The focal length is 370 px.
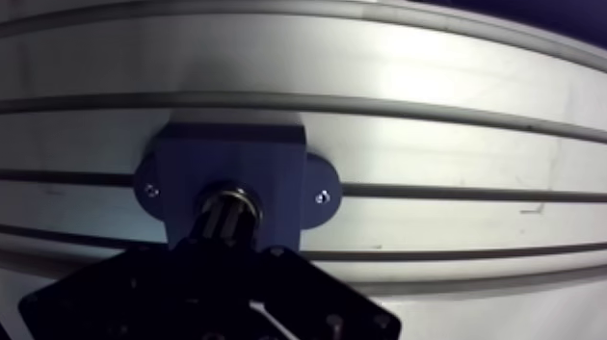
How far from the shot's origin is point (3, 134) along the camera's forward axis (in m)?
0.186

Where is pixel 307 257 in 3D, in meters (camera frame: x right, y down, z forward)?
(0.003, 0.057, 0.238)

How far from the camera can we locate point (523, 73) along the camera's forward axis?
0.596 feet

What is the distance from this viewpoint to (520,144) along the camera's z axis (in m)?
0.202

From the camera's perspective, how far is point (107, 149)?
0.641 feet

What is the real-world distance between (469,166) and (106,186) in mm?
224

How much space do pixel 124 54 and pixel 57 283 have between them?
0.123 meters

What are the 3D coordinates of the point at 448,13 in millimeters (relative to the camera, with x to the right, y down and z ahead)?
(76, -82, 171)

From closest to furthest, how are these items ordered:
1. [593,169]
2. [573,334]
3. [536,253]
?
[593,169] → [536,253] → [573,334]

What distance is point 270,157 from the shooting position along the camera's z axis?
175 mm

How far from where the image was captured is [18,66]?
0.549 feet

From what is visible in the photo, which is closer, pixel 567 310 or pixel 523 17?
pixel 523 17

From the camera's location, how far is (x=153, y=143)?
195mm

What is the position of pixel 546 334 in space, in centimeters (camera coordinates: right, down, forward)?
(24.2, 16.0, 28.0)

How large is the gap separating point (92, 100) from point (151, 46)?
0.052 meters

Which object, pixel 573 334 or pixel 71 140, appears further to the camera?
pixel 573 334

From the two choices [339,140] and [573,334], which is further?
[573,334]

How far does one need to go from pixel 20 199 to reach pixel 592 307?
0.515m

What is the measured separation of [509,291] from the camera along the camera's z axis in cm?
24.7

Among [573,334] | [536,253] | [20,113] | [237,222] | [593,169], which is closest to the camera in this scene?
[237,222]

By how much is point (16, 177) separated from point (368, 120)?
239 mm

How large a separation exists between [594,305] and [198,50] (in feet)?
1.346

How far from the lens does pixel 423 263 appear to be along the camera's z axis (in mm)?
241
